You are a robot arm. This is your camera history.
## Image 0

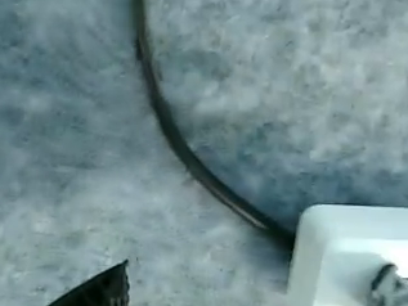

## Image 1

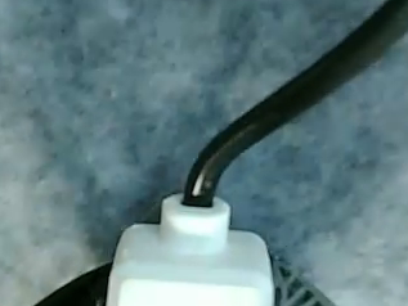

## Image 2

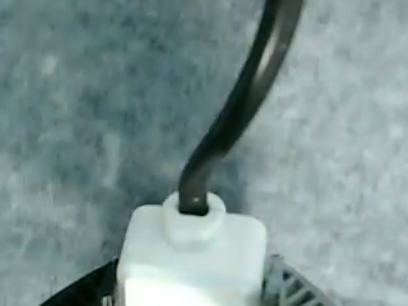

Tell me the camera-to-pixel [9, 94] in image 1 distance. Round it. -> 12 centimeters, roughly.
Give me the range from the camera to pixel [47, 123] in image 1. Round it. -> Roughly 12 centimeters.
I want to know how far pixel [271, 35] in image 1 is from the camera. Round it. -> About 11 centimeters from the camera.
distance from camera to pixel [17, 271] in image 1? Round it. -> Depth: 13 centimeters.
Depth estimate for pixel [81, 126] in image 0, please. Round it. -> 17 centimeters.
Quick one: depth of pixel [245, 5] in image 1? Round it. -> 11 centimeters, roughly.
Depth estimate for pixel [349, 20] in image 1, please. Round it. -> It's about 11 centimeters away.
